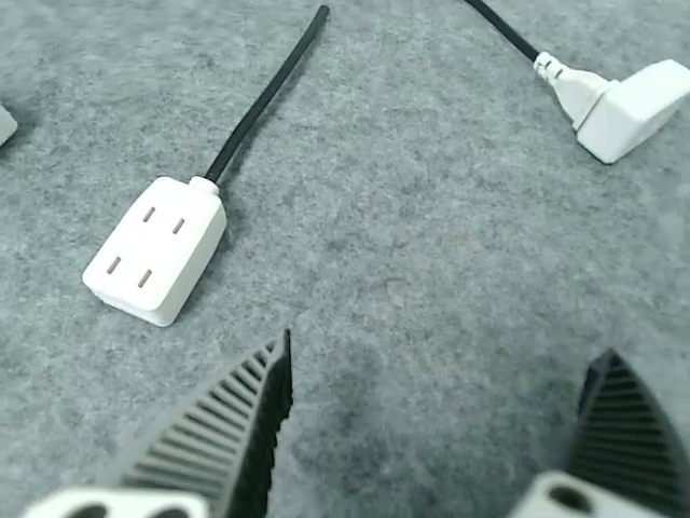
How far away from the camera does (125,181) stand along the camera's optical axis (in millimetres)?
180

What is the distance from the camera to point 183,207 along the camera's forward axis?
160mm

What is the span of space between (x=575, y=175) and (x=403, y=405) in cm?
11.7

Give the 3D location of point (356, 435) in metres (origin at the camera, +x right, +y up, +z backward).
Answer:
(0.007, -0.055, -0.152)

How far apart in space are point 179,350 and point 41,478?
5.1 centimetres

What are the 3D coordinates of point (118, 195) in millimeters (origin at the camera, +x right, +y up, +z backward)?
(-78, 22, -177)

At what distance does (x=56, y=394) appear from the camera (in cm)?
14.9

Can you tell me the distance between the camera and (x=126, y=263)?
0.150 metres

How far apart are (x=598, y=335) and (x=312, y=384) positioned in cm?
10.1

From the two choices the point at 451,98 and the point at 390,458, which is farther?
the point at 451,98

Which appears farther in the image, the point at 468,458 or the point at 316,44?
the point at 316,44

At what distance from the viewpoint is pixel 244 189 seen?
7.19 inches

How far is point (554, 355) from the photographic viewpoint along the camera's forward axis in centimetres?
16.6

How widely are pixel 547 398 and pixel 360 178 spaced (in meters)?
0.101

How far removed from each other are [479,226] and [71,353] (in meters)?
0.147

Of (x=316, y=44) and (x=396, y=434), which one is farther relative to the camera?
(x=316, y=44)

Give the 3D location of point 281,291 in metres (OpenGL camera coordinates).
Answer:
(-0.018, -0.012, -0.168)

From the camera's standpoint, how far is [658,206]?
0.194 metres

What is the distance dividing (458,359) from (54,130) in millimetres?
170

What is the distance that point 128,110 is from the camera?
7.55 inches

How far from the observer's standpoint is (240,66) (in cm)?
20.6
